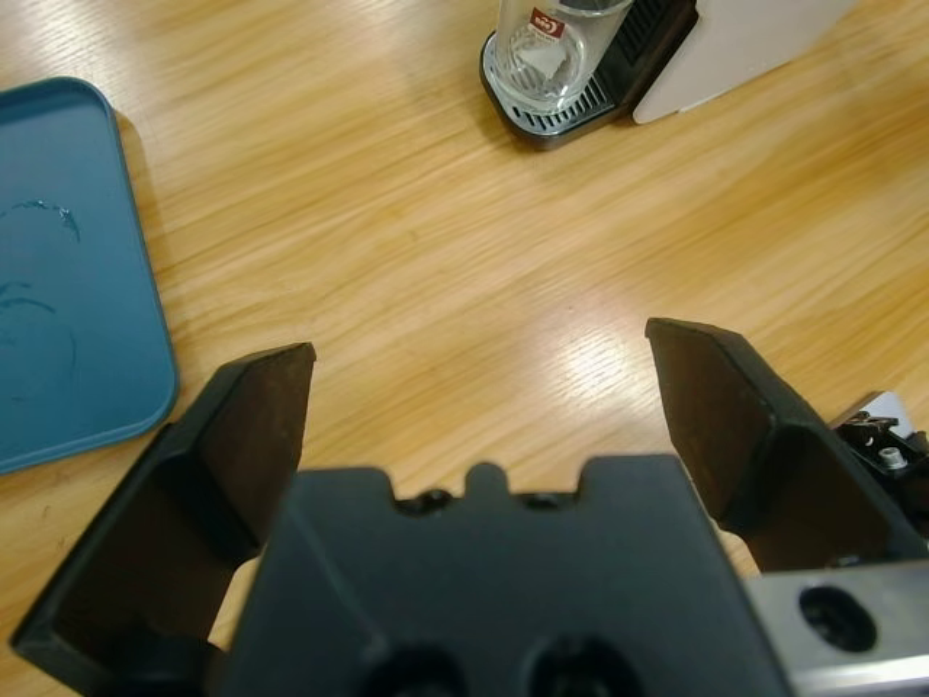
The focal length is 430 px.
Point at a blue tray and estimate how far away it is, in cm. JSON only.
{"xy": [89, 373], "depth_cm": 26.3}
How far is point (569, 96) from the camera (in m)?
0.282
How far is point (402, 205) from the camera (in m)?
0.299
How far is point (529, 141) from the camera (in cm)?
29.9
